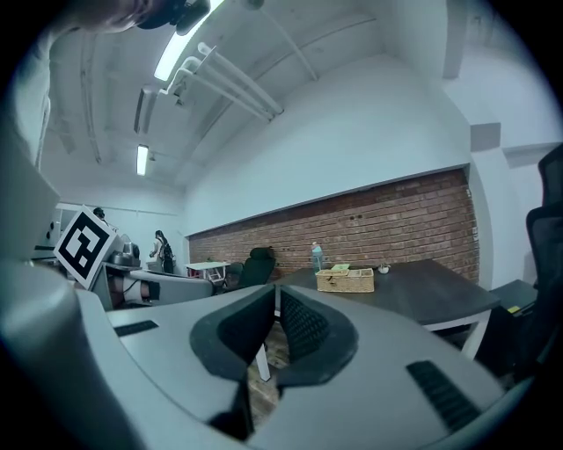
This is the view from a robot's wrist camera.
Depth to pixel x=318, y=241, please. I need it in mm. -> 1315
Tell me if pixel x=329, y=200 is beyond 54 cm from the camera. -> Yes
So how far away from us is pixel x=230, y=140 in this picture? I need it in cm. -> 233
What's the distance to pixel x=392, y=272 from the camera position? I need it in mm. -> 721
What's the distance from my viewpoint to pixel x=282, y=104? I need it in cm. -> 157
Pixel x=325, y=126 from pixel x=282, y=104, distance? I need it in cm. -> 93
